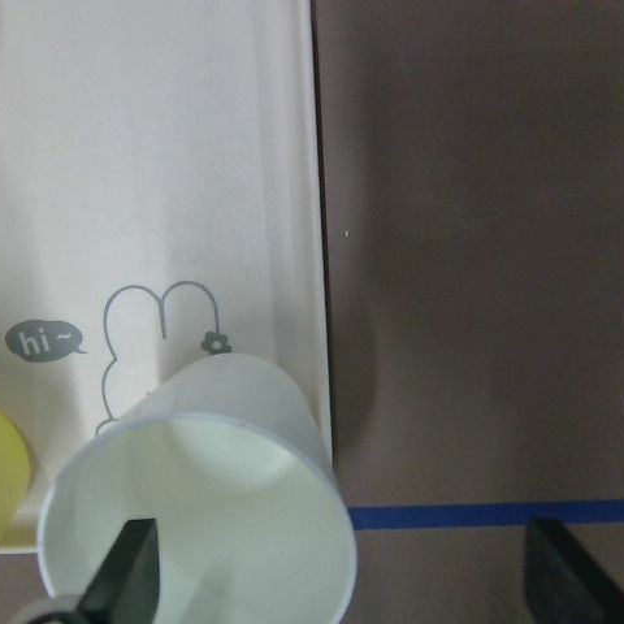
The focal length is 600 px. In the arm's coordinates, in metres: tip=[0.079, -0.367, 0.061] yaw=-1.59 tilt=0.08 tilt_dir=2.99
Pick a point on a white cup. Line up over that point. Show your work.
White cup: at (221, 458)
Going straight down, the gripper lands at: (347, 530)
Offset right in the image ≈ -0.043 m
Offset up in the image ≈ -0.009 m, after correcting for the viewing angle (in raw pixels, the point is above the landing spot)
Image right, in the arm's axes = (cos(yaw), sin(yaw)) = (cos(-1.59), sin(-1.59)) = (-0.019, -1.000)
Image up, in the arm's axes = (-sin(yaw), cos(yaw)) = (1.000, -0.019)
Move = offset right × image right + offset up × image up = -0.043 × (-0.019, -1.000) + (-0.009) × (1.000, -0.019) = (-0.008, 0.043) m
Target = tip + move = (0.079, -0.367) + (-0.008, 0.043) = (0.071, -0.324) m
Length of the move = √((-0.008)² + 0.043²) = 0.044 m
Lined up before moving (within 0.02 m)? 0.044 ≥ 0.02, so no
